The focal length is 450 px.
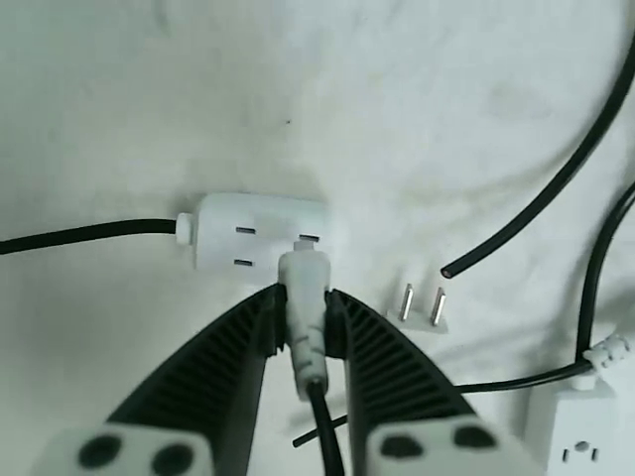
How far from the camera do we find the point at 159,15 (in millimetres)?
150

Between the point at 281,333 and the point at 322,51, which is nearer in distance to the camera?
the point at 281,333

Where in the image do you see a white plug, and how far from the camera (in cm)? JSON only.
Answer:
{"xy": [303, 289], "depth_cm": 13.0}

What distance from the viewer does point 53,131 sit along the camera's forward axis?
0.537 ft

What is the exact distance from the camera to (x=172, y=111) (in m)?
0.161

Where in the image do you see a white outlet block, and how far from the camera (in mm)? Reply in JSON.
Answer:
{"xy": [253, 232], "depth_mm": 171}

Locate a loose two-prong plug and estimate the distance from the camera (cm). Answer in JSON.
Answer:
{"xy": [424, 320], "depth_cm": 18.5}

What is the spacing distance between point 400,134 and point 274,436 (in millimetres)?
151

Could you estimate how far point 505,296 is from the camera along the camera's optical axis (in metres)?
0.182

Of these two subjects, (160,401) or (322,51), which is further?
(322,51)

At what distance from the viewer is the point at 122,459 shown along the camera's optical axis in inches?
2.72

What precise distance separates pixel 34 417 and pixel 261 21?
207 mm

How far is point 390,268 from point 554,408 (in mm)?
87

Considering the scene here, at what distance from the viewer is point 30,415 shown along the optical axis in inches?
8.34

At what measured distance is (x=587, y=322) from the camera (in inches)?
6.98

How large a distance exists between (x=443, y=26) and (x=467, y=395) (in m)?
0.152

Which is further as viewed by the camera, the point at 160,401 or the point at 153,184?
the point at 153,184

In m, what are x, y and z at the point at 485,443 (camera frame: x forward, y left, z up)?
(0.074, -0.026, -0.034)

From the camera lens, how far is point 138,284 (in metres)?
0.185

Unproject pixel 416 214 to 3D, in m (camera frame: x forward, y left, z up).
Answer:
(0.171, -0.034, 0.009)
